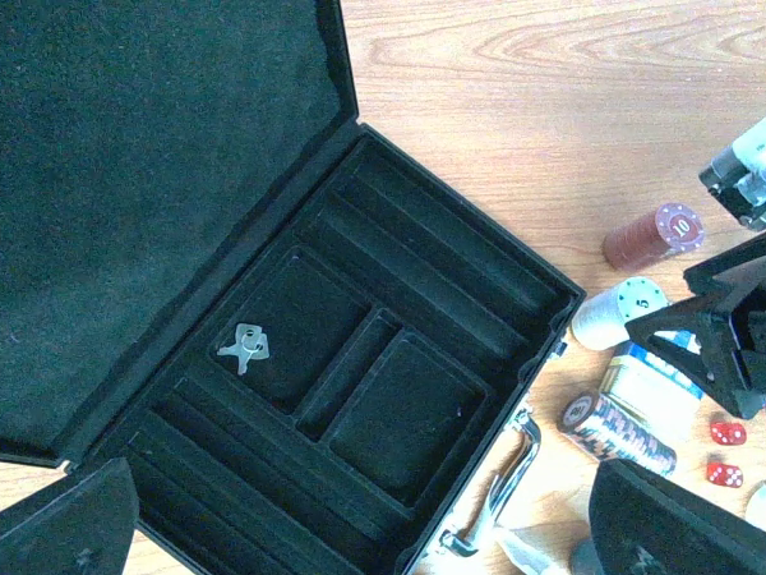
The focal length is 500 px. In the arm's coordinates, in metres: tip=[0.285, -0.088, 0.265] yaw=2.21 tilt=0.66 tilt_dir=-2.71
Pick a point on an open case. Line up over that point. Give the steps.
Open case: pixel (466, 222)
Where the gripper would land: (304, 438)
Gap right in the image: about 0.114 m
Gap up in the image: about 0.152 m
Image right, in the arm's axes = (cos(yaw), sin(yaw)) = (cos(2.21), sin(2.21)) = (-0.597, 0.803)
Image up, in the arm's axes = (-sin(yaw), cos(yaw)) = (-0.803, -0.597)
Move = gap right * image right + gap up * image up = 0.114 * (-0.597, 0.803) + 0.152 * (-0.803, -0.597) = (-0.190, 0.001) m
Target = tip + move = (0.285, -0.088) + (-0.190, 0.001) = (0.095, -0.087) m
Length of the move = sqrt((-0.190)^2 + 0.001^2) = 0.190 m
Lined up already (within 0.02 m)? 0.190 >= 0.02, so no
